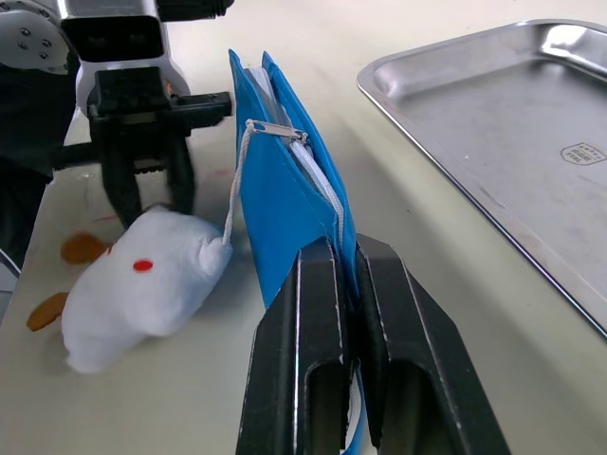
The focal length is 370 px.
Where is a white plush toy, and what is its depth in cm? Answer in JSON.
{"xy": [146, 282], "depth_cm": 15.4}
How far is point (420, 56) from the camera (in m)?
0.295
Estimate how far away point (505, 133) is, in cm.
24.5
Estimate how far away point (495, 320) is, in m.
0.149
